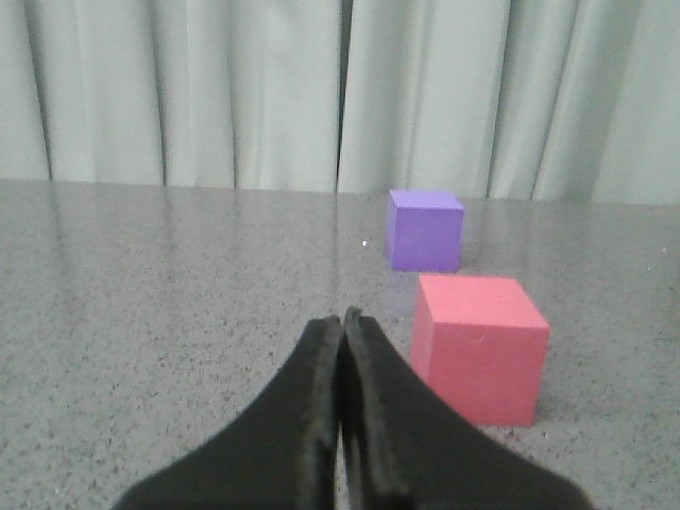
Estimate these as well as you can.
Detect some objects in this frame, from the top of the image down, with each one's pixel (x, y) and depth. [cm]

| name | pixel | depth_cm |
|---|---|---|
| white curtain | [514, 99] | 70.4 |
| purple block | [424, 228] | 46.5 |
| pink block | [480, 344] | 26.6 |

